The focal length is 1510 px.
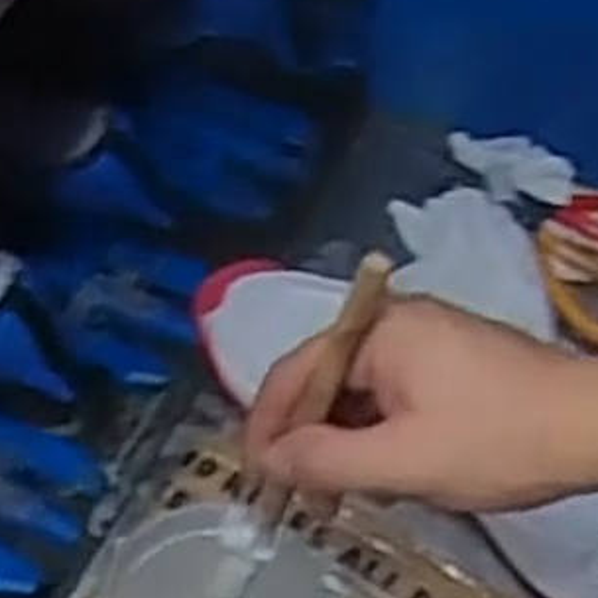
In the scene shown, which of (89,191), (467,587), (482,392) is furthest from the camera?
(89,191)

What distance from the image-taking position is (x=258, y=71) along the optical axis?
3.507 feet

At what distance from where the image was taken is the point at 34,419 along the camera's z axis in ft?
2.89

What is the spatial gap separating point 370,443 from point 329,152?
1.517 ft

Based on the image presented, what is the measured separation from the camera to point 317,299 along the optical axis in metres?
0.84

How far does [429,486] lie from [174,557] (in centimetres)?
21.2

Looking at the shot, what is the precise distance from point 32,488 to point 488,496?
0.38 meters

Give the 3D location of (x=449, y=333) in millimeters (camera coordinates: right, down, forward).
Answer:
(52, 12, 533)

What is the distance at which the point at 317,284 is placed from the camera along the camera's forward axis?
2.775ft

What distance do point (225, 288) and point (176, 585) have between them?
0.623ft

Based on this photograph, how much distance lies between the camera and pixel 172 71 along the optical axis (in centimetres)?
104.9

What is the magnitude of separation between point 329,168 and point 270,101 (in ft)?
0.43

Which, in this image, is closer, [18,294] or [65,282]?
[18,294]

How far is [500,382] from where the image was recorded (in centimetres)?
52.3

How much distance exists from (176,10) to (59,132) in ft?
0.50

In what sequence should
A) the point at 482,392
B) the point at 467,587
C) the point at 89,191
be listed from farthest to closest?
the point at 89,191 → the point at 467,587 → the point at 482,392

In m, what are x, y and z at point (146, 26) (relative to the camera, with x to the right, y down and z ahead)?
(-0.103, -0.184, 1.008)

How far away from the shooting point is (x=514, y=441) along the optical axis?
512 mm

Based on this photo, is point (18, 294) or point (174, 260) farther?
point (174, 260)

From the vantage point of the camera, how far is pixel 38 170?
890mm

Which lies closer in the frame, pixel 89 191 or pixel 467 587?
pixel 467 587

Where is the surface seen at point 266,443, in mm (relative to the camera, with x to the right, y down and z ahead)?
(-12, 53, 561)

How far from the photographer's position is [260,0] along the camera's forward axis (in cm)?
101.0
